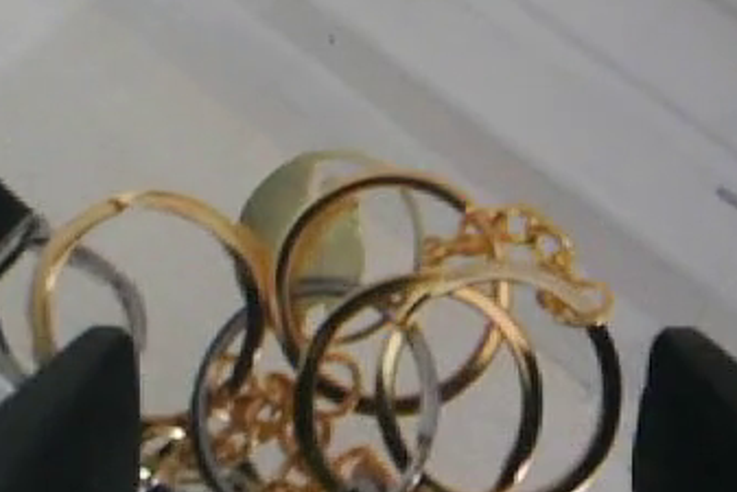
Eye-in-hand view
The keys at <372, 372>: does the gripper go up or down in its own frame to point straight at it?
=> Down.
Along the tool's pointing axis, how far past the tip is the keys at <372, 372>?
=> 1.6 in.
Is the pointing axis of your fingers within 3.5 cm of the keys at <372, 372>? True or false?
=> True.
